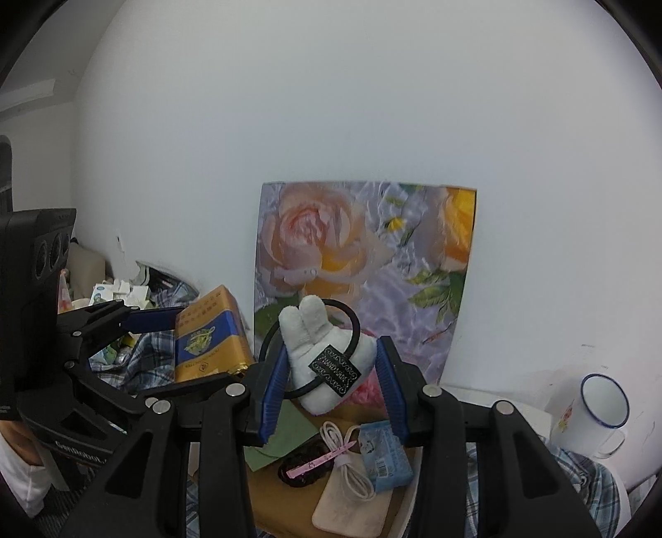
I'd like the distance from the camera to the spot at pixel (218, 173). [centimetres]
That's 40.8 centimetres.

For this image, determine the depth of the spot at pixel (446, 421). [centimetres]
6.0 centimetres from the camera.

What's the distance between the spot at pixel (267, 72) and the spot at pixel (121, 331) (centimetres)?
I get 40.2 centimetres.

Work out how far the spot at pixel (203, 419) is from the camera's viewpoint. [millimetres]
60 millimetres.

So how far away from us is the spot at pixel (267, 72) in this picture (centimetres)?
Around 29.9 centimetres.

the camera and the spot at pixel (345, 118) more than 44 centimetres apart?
No.

